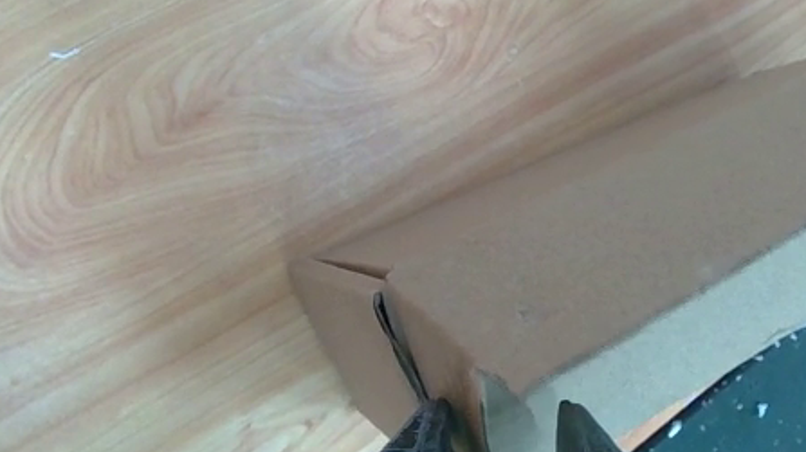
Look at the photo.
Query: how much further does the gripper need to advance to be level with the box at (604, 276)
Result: Something like 0.7 inches.
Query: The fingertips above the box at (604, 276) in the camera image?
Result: No.
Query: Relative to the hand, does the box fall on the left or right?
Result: Right.
